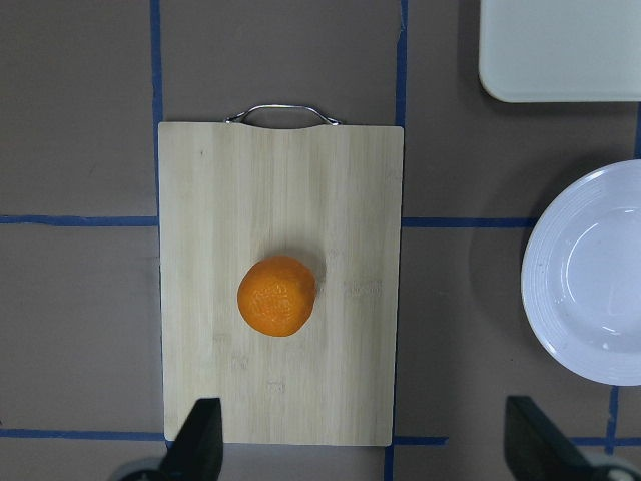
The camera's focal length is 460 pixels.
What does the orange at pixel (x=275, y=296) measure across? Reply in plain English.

6.8 cm wide.

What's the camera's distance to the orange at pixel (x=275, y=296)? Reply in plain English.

The orange at pixel (x=275, y=296) sits about 40.7 cm away.

